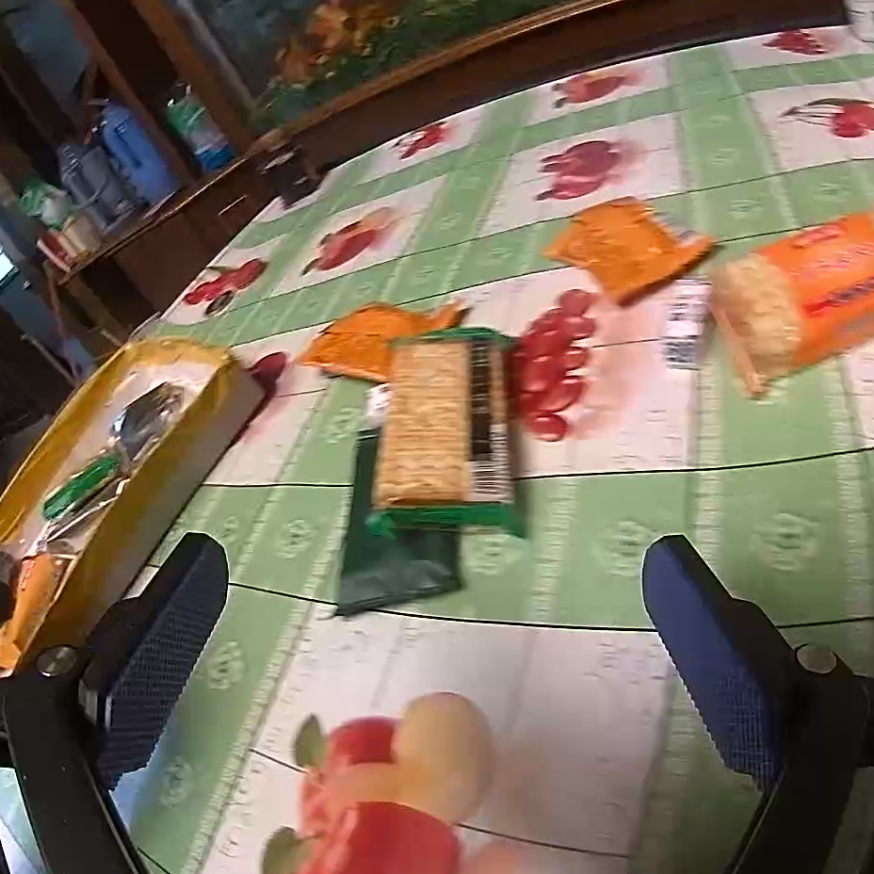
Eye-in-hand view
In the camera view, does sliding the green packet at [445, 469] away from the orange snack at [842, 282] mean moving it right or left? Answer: left
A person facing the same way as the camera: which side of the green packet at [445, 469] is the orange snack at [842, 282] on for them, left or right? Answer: right
